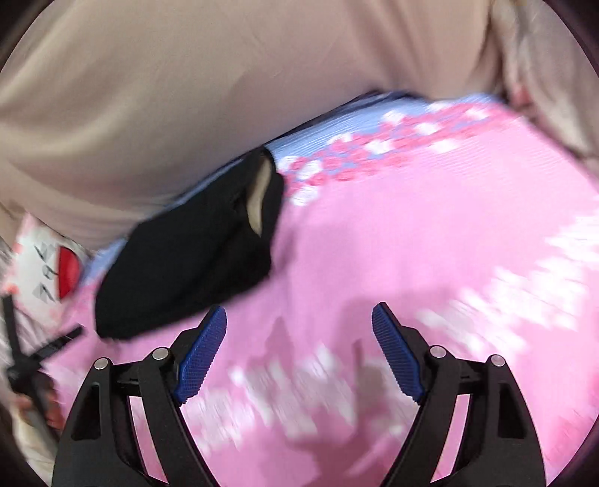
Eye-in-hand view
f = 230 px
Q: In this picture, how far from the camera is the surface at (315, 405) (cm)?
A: That's 11.3 centimetres.
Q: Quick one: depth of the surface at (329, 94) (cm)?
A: Close to 30.8 centimetres.
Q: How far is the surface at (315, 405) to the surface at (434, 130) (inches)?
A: Just about 12.7 inches.
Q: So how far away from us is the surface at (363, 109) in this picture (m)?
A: Its depth is about 0.329 metres.
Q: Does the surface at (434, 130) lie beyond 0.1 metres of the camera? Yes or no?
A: Yes.
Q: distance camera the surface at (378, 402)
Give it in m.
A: Roughly 0.101 metres from the viewpoint.
